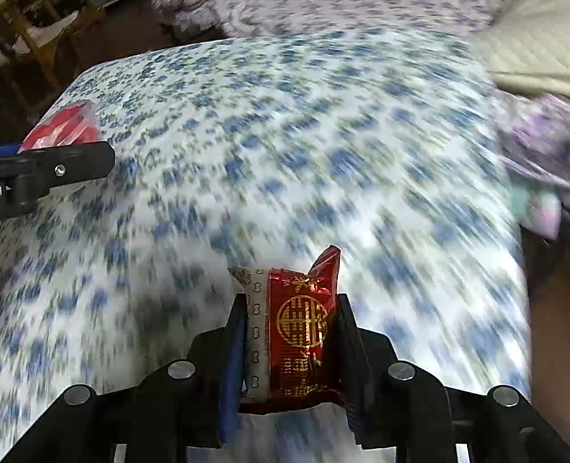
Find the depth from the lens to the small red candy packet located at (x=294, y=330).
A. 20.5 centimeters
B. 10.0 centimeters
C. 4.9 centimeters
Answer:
B. 10.0 centimeters
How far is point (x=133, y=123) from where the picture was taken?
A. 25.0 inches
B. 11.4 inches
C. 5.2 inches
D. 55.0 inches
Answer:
B. 11.4 inches
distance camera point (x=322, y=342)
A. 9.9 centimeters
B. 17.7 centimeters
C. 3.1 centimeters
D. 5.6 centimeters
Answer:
A. 9.9 centimeters
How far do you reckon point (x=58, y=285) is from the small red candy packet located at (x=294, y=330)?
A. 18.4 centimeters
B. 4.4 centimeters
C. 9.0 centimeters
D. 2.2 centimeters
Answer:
A. 18.4 centimeters
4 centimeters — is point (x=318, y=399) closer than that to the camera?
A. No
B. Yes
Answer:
A. No
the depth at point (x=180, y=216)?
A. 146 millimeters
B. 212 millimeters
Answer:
B. 212 millimeters
